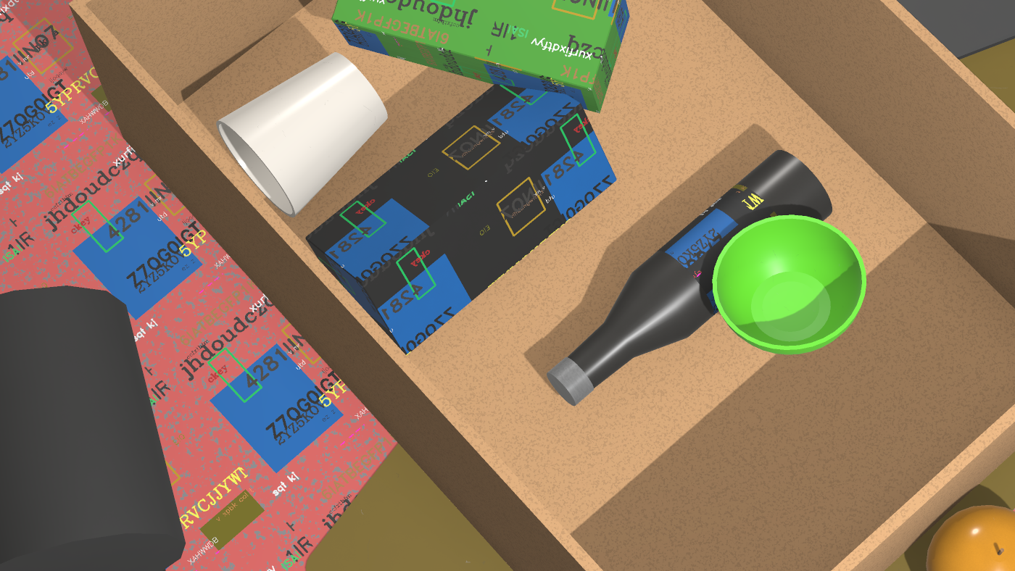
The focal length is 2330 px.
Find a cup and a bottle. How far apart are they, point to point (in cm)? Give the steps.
Cup: pixel (304, 130), depth ≈ 161.7 cm
Bottle: pixel (686, 274), depth ≈ 160.1 cm
Difference in the image plane ≈ 28.3 cm
Depth difference = 161.7 − 160.1 = 1.6 cm
Total distance = √(difference in the image plane² + depth difference²) = √(28.3² + 1.6²) = 28.3 cm
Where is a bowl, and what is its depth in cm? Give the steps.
Location: (789, 284)
Edge pixels: (737, 335), (840, 232)
Size in the image = √((840 − 737)² + (335 − 232)²) = 146 px
Real size ≈ 10.0 cm
Depth = focal length × real size / size in the image = 2330 × 10.0 / 146 = 159.6 cm
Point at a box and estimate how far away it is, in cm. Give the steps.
Location: (463, 209)
Edge pixels: (419, 145), (517, 262)
Size in the image = √((517 − 419)² + (262 − 145)²) = 153 px
Real size ≈ 10.7 cm
Depth = focal length × real size / size in the image = 2330 × 10.7 / 153 = 162.9 cm
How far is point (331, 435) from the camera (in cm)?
163.0
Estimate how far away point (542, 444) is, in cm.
162.3
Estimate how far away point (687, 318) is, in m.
1.602
